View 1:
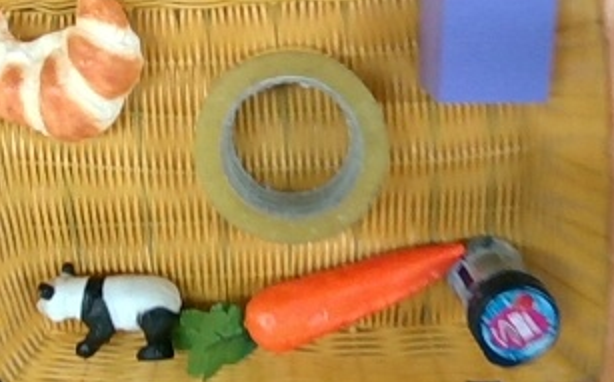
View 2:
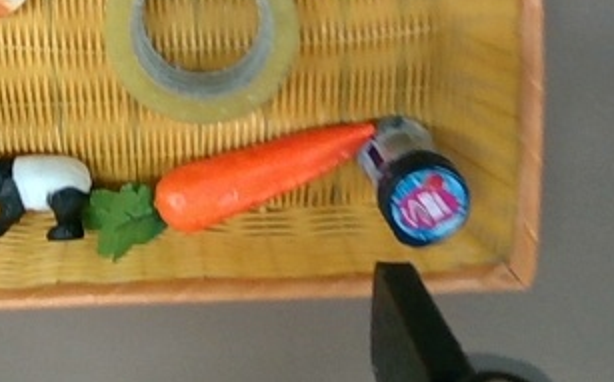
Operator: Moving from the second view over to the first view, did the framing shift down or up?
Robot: up
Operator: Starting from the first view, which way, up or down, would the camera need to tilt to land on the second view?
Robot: down
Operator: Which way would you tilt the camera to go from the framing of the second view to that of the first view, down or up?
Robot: up
